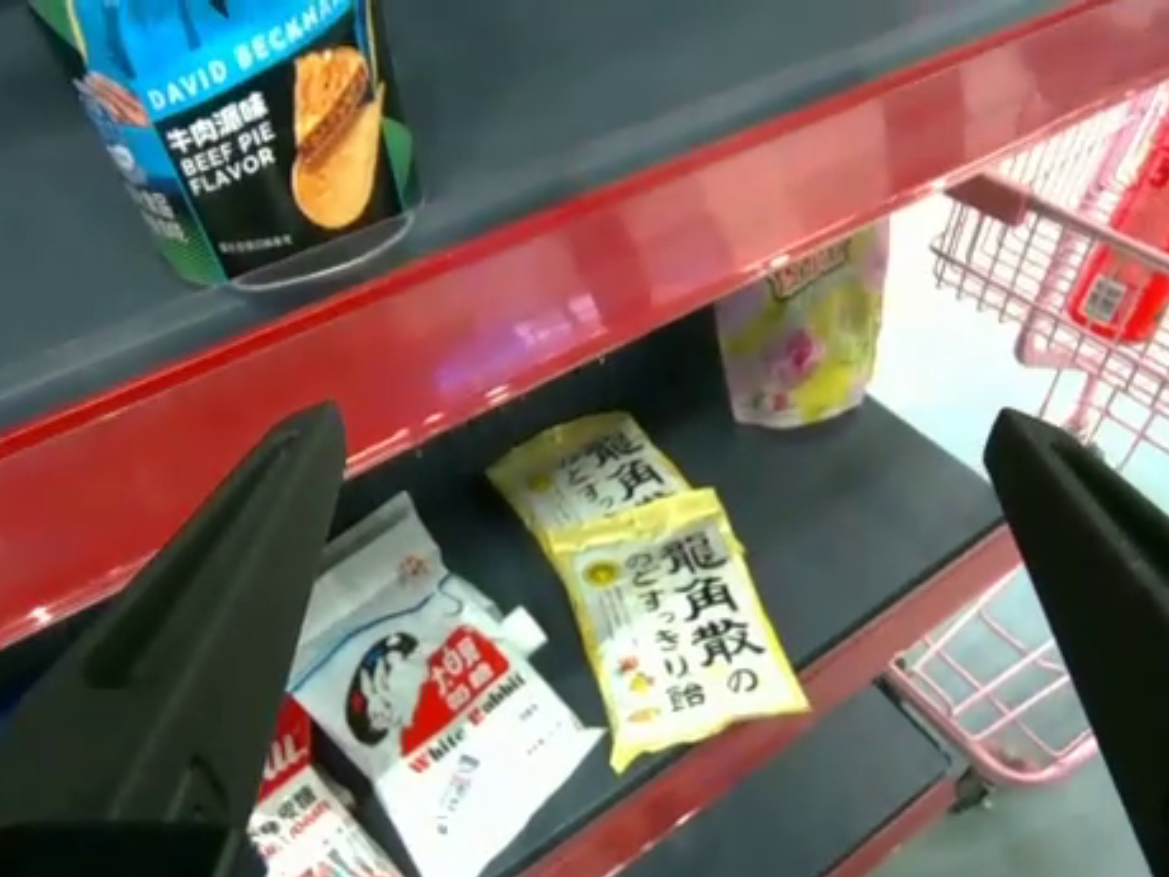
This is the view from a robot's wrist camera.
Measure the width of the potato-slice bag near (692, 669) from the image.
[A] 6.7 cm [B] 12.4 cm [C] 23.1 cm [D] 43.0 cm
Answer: [B] 12.4 cm
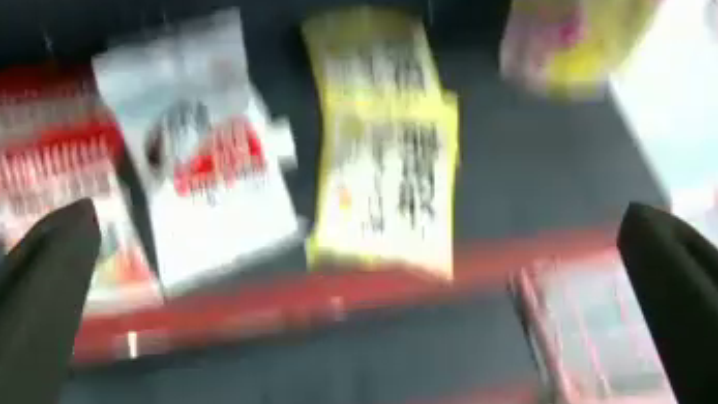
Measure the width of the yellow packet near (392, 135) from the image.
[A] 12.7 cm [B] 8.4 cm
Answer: [A] 12.7 cm
